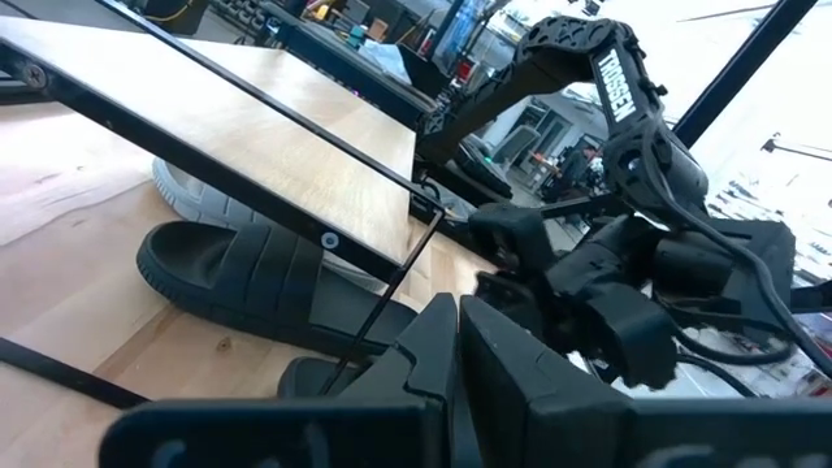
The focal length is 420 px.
> right shift needed to reach the black slide at 321,306? Answer yes or no.
no
> right shift needed to reach the light grey slide at 203,206? Answer yes or no.
no
> Determine if the end effector, advanced 20 inches along its pointing direction, would still be short of the light grey slide at 203,206. Answer yes or no.
no
> How far away along the pointing direction is the black slide at 321,306 from the gripper fingertips (inches)? Reply in plain English.
Roughly 6.2 inches.
